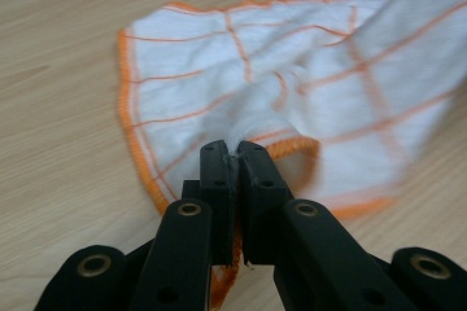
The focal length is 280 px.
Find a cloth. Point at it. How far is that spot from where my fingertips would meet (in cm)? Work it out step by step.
Where the fingertips would meet: at (229, 174), depth ≈ 11.4 cm
Cloth: at (321, 79), depth ≈ 19.7 cm
Ahead = object depth - fingertip depth = 19.7 - 11.4 = 8.3 cm
Right of the fingertips ≈ 7.2 cm
Down from the fingertips ≈ -6.1 cm
Straight-line distance = sqrt(ahead^2 + right^2 + down^2) = sqrt(8.3^2 + 7.2^2 + (-6.1)^2) = 12.6 cm
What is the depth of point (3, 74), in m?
0.221
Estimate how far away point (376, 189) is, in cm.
15.6
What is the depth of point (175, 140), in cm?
17.7
